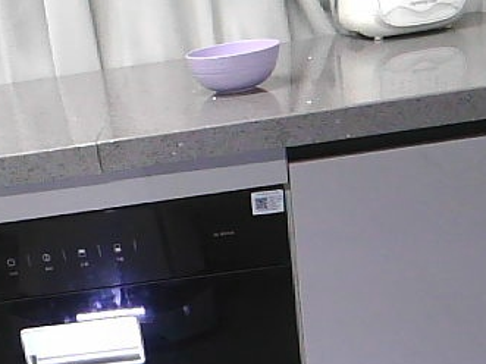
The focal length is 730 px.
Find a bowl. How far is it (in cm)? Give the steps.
Position in the image: (235, 66)
Endpoints: (193, 75), (277, 58)
Size in the image = √((277 − 193)² + (75 − 58)²) = 86 px
Physical size ≈ 11.5 cm
Distance from the camera = focal length × physical size ÷ size in the image = 730 × 11.5 ÷ 86 = 97.6 cm
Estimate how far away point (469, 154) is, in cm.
87.9
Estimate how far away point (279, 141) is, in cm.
86.6
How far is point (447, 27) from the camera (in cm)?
127.3
